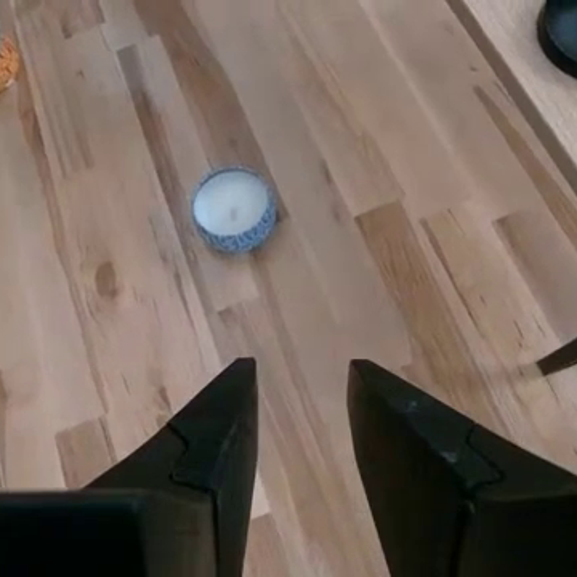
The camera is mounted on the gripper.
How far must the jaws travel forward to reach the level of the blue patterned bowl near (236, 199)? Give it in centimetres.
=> Roughly 28.9 centimeters ahead of the tips.
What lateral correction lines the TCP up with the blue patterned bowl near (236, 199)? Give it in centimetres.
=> Roughly 3.0 centimeters to the left for the blue patterned bowl near (236, 199).
